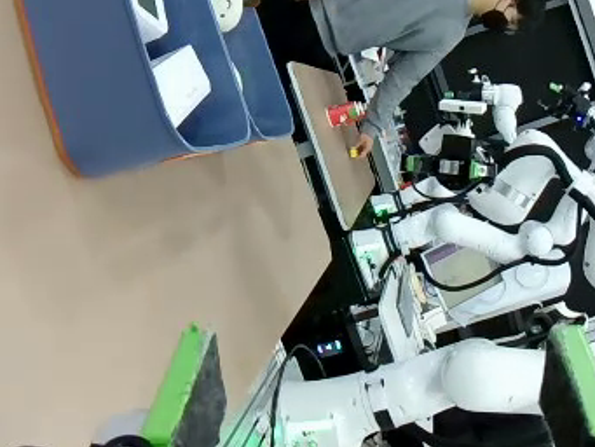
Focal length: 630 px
Q1. What's the depth of point column 264, row 220 in this frame?
A1. about 0.858 meters

Q2. From the camera's viewpoint, is point column 27, row 199 closer in than point column 264, row 61?
A2. yep

Q3. So how far away from us is point column 180, row 299 in this picture?
A3. about 0.562 meters

Q4. Tell me the distance from the camera to point column 114, row 313.
A4. about 0.452 meters

